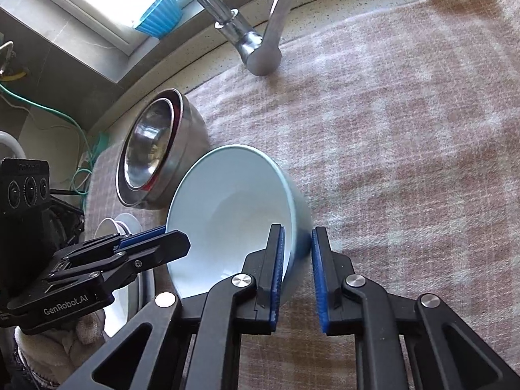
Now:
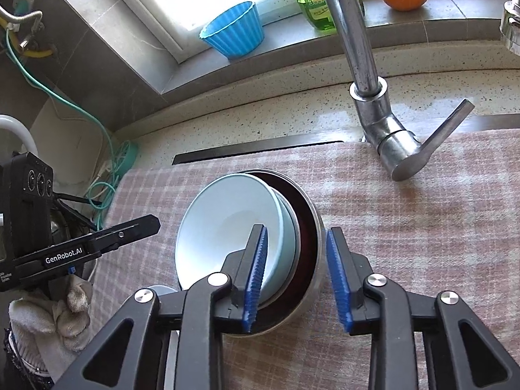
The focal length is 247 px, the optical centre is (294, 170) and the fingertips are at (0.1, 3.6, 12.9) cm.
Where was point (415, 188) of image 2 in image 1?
[278, 78]
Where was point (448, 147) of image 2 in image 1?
[308, 42]
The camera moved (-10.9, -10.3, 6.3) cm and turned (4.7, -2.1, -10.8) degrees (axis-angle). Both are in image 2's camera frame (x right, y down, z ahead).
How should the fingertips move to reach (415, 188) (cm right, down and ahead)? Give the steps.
In image 1: (278, 78)
Lens distortion: too large to triangulate
Depth by eye: about 22.2 cm
Right of the camera: about 11.9 cm
Down from the camera: about 1.8 cm
Offset = (right, down, depth) - fingertips = (11.9, 1.8, 22.2) - (0.1, 3.6, 12.9) = (11.8, -1.8, 9.3) cm
Between the fingers? no
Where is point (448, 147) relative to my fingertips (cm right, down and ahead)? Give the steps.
In image 1: (308, 42)
Lens distortion: too large to triangulate
Depth by eye: about 22.4 cm
Right of the camera: about 16.4 cm
Down from the camera: about -2.5 cm
Offset = (right, down, depth) - fingertips = (16.4, -2.5, 22.4) - (0.1, 3.6, 12.9) = (16.3, -6.1, 9.5) cm
Between the fingers? no
